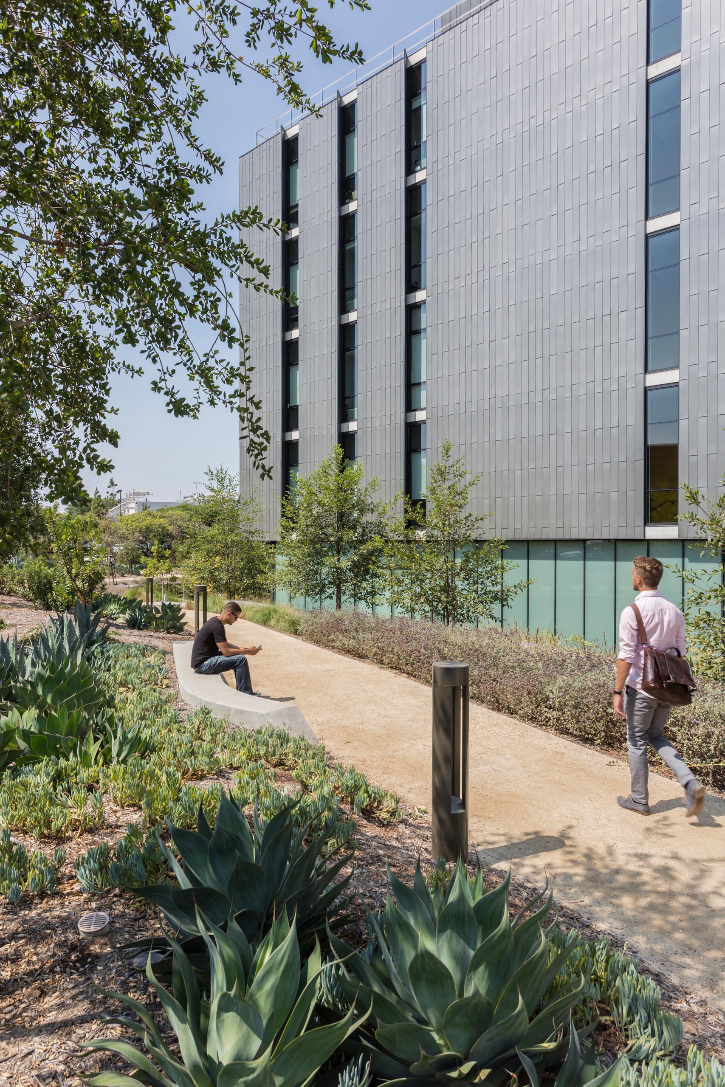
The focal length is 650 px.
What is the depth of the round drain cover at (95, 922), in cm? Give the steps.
Edges: (77, 924), (109, 924)
Real size ≈ 14.2 cm
Size in the image = 109 - 77 = 32 px
Depth = focal length · real size / size in the image = 650 · 14.2 / 32 = 288.4 cm
